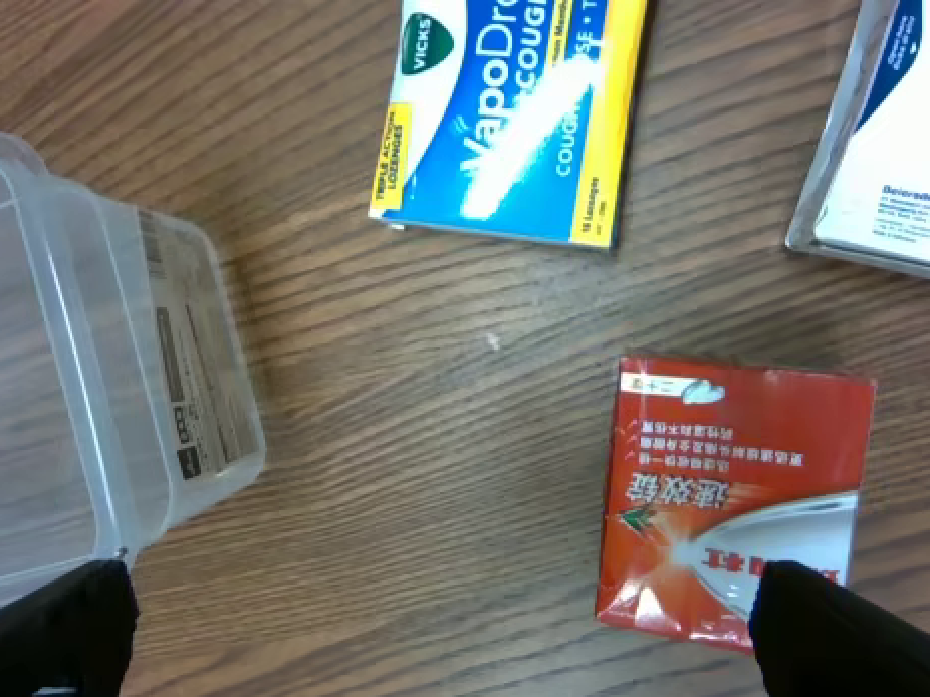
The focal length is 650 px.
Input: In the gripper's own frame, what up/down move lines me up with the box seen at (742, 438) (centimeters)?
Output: The TCP, moving up or down in gripper coordinates to center on the box seen at (742, 438), needs to go 3.1 cm down.
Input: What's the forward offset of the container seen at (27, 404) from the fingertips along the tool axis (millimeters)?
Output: Close to 193 mm.
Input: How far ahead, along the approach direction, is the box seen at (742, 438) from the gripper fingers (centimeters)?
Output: 9.5 cm forward.
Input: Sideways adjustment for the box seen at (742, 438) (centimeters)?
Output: 9.1 cm to the right to line up with the box seen at (742, 438).
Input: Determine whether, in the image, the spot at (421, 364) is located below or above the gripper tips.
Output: In the image, the spot at (421, 364) is above the gripper tips.
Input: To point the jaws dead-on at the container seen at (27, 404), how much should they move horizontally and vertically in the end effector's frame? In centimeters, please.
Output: Aligning the claw with the container seen at (27, 404) in the gripper's frame takes 19.2 cm to the left and 7.4 cm down.
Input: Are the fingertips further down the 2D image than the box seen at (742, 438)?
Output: Yes.
